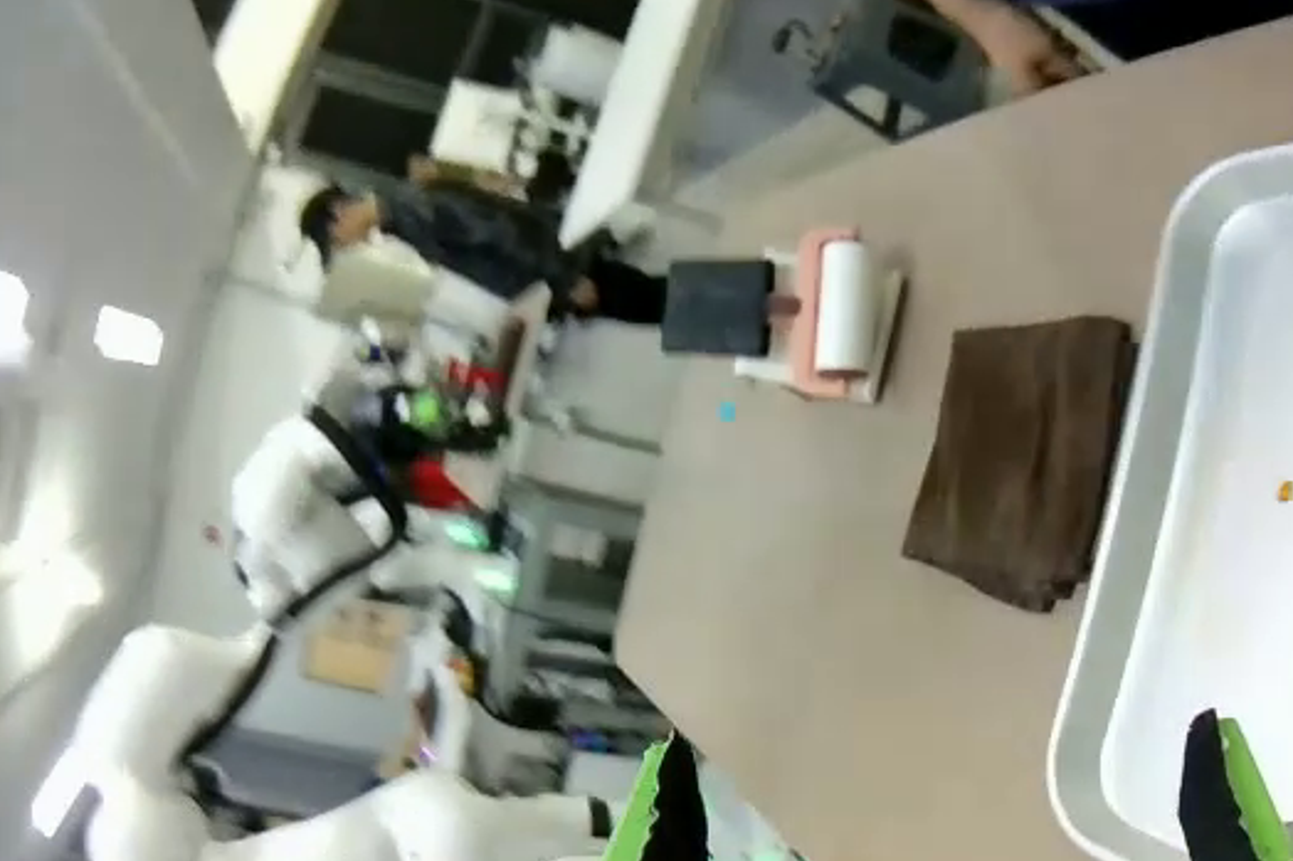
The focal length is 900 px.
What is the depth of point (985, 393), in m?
0.565
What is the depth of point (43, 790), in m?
3.049
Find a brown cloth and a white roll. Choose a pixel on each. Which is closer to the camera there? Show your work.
Brown cloth: pixel (1007, 511), depth ≈ 51.8 cm
White roll: pixel (850, 277), depth ≈ 65.5 cm
Compare the depths: 51.8 < 65.5
Closer to the camera: brown cloth
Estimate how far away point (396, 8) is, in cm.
545.3
